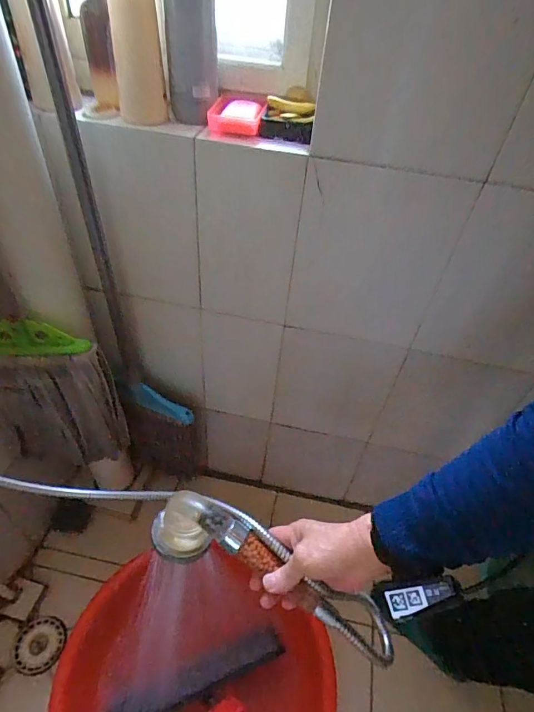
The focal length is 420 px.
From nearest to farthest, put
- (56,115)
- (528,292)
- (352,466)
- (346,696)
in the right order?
(56,115) < (528,292) < (346,696) < (352,466)

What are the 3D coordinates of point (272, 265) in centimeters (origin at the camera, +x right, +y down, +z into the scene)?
(1.0, -16.5, 76.3)

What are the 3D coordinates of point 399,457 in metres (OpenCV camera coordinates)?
(0.324, 0.248, 1.023)

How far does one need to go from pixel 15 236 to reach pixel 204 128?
0.356 meters

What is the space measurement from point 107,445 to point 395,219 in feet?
2.354

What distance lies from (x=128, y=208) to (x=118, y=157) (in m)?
0.085

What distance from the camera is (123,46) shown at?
58.7cm

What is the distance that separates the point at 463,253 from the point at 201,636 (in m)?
0.904

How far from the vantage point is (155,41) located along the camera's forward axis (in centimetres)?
60.5

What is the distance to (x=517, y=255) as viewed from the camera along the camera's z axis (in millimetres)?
636

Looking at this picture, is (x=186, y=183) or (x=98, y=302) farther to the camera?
(x=98, y=302)

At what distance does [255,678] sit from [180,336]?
71.7cm

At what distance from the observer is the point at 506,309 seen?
28.05 inches

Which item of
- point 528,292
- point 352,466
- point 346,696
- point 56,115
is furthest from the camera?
point 352,466

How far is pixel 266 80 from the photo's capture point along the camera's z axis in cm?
73.0

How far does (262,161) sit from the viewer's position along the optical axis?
610 millimetres

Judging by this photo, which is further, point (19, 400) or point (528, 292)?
point (19, 400)

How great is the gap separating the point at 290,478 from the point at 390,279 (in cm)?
67.5

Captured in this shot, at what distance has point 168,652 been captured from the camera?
85.8cm

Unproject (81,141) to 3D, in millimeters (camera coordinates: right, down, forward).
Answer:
(-269, -311, 606)

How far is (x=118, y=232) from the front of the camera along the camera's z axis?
2.350 ft

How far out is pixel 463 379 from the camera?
33.09 inches
